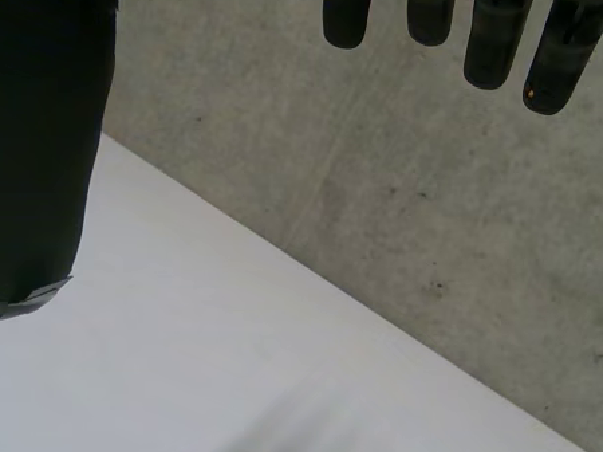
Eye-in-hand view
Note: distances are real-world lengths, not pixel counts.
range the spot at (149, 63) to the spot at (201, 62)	95 mm
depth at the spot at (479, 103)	630 mm
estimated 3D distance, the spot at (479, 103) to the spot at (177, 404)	482 mm
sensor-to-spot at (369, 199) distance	697 mm
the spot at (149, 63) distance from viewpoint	822 mm
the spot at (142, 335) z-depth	418 mm
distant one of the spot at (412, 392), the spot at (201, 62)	the spot at (201, 62)
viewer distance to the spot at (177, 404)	367 mm
